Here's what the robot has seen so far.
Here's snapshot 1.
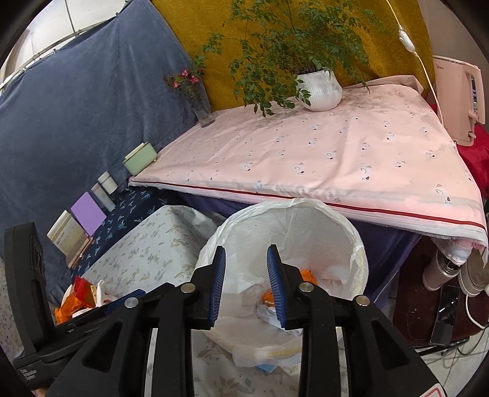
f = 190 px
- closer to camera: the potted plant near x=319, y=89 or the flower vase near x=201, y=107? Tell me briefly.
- The potted plant, by the look of it.
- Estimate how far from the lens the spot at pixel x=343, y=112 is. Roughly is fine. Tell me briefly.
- 463 millimetres or so.
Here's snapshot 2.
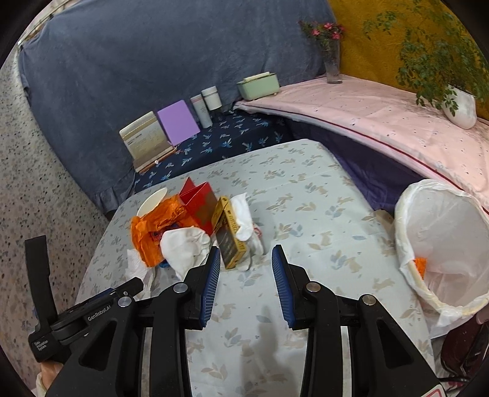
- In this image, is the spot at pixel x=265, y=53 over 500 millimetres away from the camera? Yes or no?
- yes
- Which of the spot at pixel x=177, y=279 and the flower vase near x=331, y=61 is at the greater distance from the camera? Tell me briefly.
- Looks like the flower vase near x=331, y=61.
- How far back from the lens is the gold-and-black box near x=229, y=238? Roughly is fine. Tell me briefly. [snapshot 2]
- 249 millimetres, roughly.
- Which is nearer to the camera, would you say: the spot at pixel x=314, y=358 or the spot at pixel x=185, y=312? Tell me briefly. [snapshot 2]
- Should be the spot at pixel x=314, y=358.
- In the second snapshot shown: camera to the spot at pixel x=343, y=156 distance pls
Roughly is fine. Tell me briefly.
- It's 653 millimetres away.
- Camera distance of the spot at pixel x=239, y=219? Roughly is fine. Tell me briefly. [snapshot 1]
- I'd estimate 336 millimetres.
